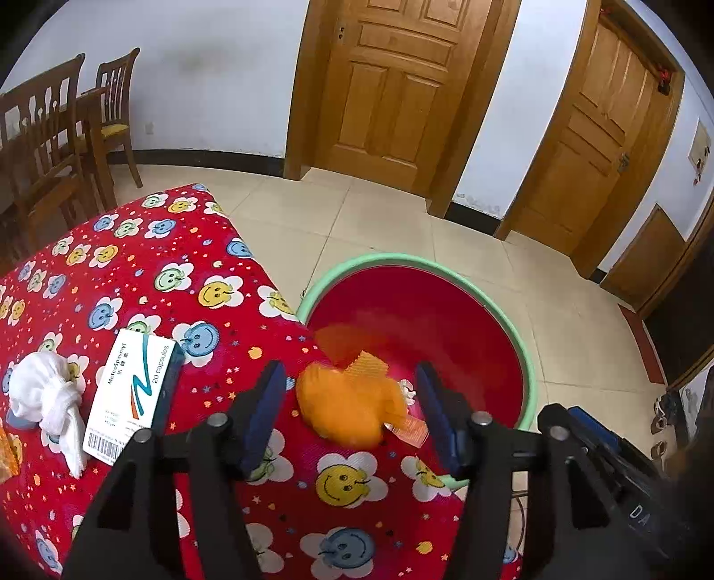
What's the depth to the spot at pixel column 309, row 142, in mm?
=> 1445mm.
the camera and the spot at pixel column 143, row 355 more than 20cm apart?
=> No.
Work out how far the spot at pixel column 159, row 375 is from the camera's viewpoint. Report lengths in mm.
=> 124mm.
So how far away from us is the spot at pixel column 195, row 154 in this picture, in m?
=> 1.426m.
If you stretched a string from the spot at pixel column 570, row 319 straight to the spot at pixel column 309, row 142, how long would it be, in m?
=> 1.832m.
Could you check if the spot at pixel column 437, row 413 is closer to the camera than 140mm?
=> Yes.
